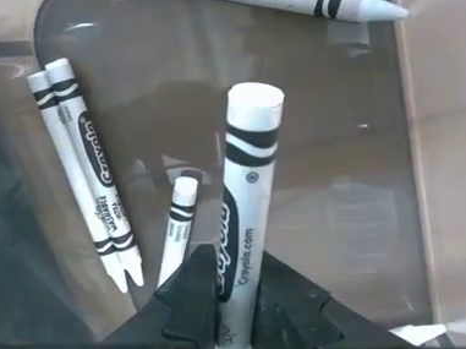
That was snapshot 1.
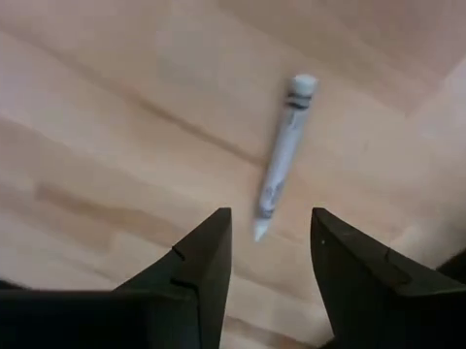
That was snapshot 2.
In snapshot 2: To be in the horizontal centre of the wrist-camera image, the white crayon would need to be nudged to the left.
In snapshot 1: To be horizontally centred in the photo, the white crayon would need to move right.
